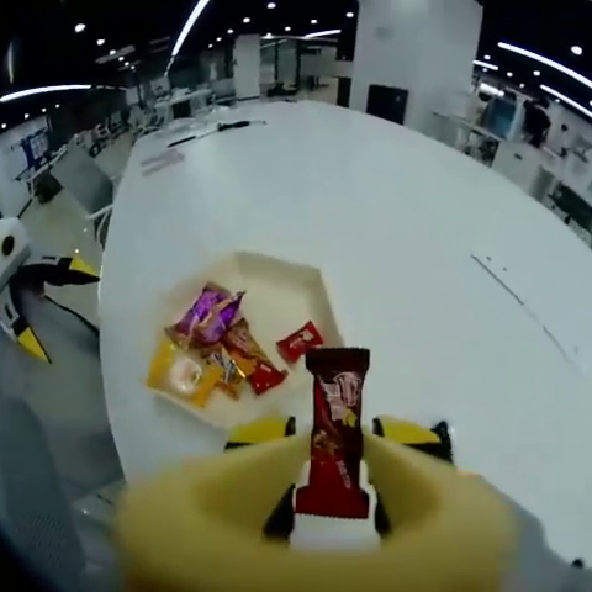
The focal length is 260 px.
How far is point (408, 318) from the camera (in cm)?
30.7
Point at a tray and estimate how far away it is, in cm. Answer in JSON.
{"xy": [286, 296], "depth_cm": 30.5}
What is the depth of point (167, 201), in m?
0.448
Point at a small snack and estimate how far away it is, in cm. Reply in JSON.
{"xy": [306, 338], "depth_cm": 25.5}
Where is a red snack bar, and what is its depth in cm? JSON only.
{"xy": [333, 493], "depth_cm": 8.7}
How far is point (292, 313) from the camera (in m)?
0.291
